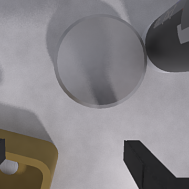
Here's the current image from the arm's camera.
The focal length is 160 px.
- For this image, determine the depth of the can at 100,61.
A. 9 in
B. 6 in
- B
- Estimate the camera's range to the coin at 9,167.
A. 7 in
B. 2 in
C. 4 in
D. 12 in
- A
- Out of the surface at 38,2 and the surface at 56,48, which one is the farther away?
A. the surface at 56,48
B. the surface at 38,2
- B
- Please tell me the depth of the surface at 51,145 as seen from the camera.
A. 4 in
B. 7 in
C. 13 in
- B
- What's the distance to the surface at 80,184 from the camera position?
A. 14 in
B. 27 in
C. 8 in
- C
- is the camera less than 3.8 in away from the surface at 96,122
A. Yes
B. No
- B
